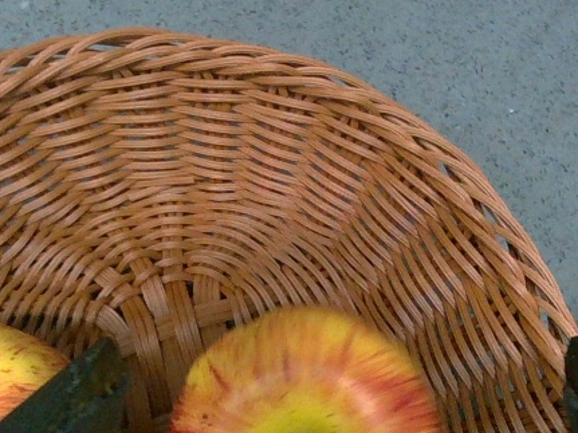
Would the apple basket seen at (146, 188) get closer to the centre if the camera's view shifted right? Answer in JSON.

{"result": "no"}

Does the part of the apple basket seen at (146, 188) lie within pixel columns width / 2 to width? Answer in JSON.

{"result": "no"}

